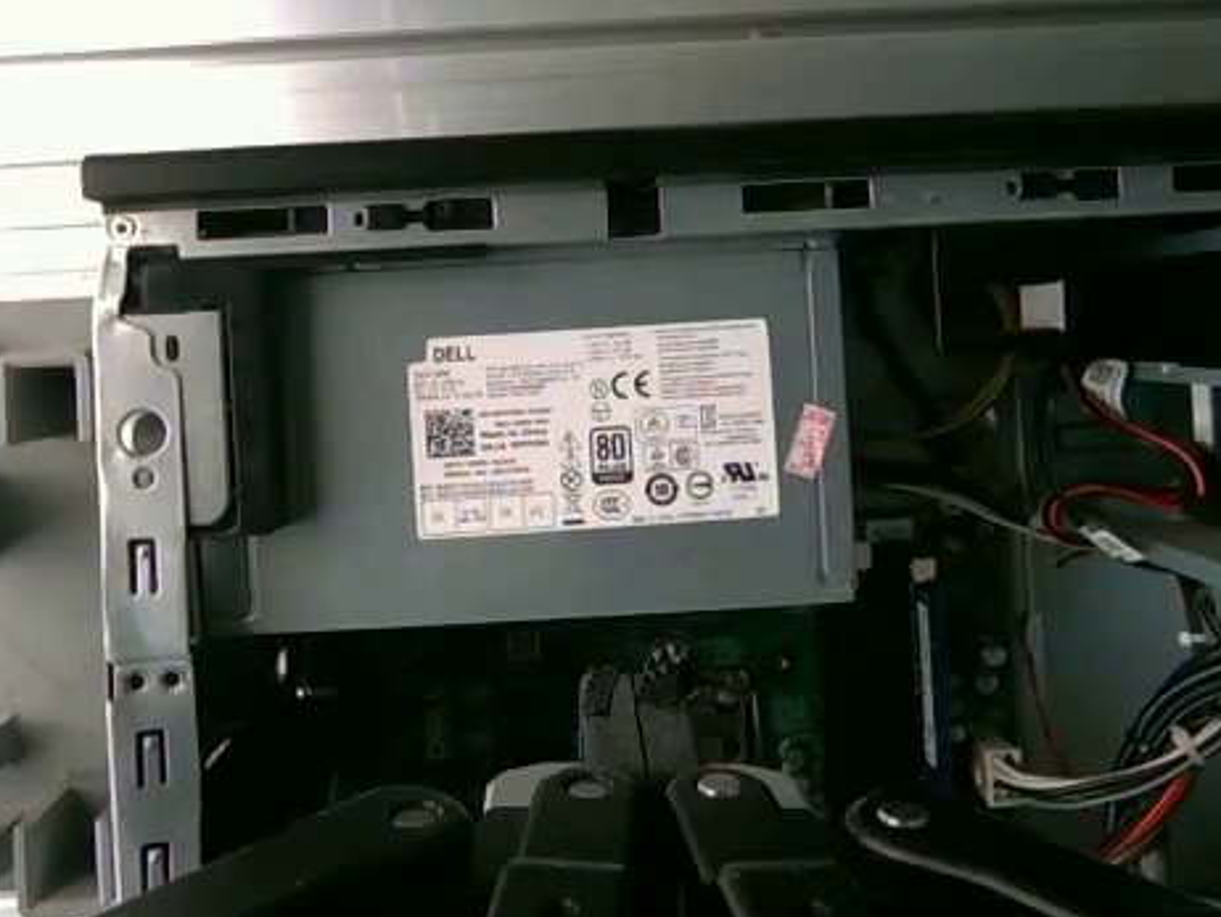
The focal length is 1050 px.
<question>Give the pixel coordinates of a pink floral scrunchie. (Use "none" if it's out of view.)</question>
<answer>none</answer>
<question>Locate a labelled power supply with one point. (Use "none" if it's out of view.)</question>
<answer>545,440</answer>
